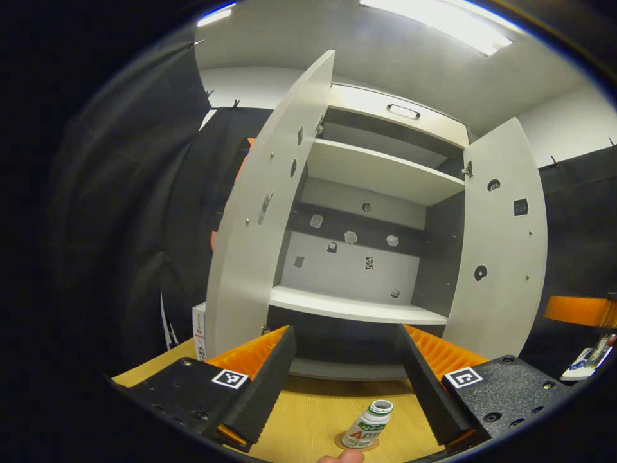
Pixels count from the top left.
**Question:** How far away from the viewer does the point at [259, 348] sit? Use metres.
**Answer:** Approximately 0.111 m.

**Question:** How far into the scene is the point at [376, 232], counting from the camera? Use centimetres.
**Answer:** Somewhere near 72.8 cm.

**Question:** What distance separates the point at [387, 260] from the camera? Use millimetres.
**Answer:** About 714 mm from the camera.

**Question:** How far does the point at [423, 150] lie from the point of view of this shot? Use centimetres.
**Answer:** 60.0 cm or so.

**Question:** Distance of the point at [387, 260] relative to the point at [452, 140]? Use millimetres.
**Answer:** Best guess: 549 mm.

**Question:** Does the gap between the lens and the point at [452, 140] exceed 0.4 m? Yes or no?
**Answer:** Yes

